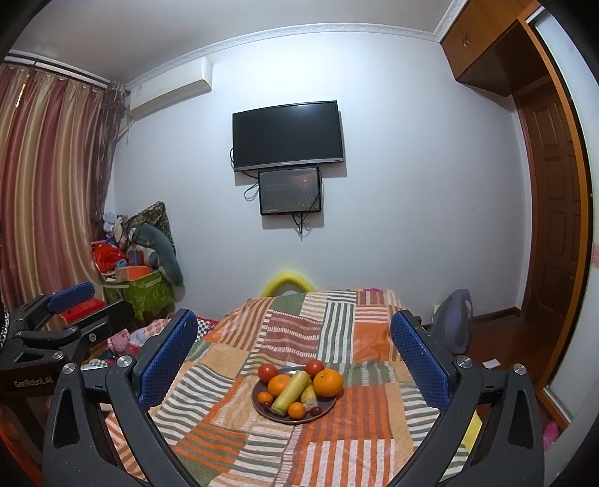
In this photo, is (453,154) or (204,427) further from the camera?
(453,154)

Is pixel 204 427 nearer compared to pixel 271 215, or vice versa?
pixel 204 427

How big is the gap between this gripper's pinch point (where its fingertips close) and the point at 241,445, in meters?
0.39

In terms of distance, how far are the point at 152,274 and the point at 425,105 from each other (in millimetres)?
2382

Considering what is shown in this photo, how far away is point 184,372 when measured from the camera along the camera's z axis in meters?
0.50

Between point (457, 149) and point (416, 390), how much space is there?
1646 millimetres

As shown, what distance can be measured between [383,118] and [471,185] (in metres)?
0.82

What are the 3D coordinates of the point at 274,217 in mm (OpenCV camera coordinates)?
(-124, -208, 1544)

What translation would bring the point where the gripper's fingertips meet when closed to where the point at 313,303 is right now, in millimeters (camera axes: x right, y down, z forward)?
(76, 167, 709)

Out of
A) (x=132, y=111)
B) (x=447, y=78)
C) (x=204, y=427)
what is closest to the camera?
(x=204, y=427)

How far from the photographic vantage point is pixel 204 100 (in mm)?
1471

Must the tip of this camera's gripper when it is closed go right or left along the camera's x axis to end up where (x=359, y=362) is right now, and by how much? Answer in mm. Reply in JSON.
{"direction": "right", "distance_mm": 182}

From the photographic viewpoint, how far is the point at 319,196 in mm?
1404

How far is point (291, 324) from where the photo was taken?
0.73 m

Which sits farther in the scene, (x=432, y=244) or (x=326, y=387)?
(x=432, y=244)

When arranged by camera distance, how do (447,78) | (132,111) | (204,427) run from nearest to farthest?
(204,427) < (447,78) < (132,111)

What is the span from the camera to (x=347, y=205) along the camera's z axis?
1.46m

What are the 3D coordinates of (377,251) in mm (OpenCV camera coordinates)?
(565, 18, 1481)

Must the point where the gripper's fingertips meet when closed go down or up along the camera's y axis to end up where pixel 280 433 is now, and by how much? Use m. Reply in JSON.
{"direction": "down", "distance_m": 0.313}

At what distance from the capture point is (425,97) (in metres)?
1.23

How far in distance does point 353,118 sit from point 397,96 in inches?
15.99

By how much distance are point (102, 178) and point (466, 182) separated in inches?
117.69

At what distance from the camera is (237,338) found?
69.7cm

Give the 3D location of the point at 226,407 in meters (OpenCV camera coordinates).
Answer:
(-0.147, 0.350, 0.410)

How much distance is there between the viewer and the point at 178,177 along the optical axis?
1596 millimetres

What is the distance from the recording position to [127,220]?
1.53m

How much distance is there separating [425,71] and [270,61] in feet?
4.01
